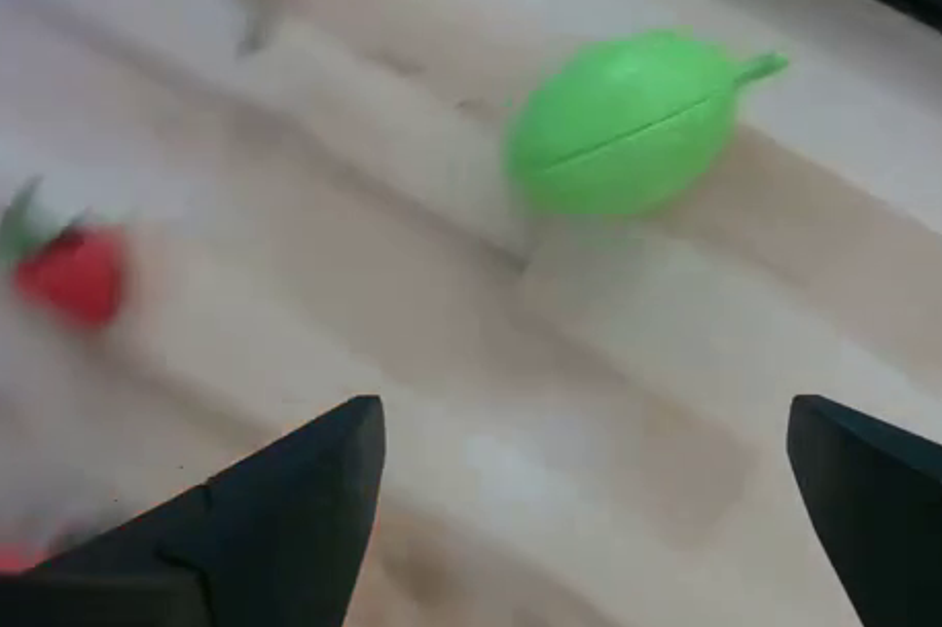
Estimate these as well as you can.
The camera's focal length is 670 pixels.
To line the gripper up with the green fruit at (622, 126), it should move 1.1 cm right and 3.9 cm up.
The axial distance from the jaws to the green fruit at (622, 126) is 9.1 cm.
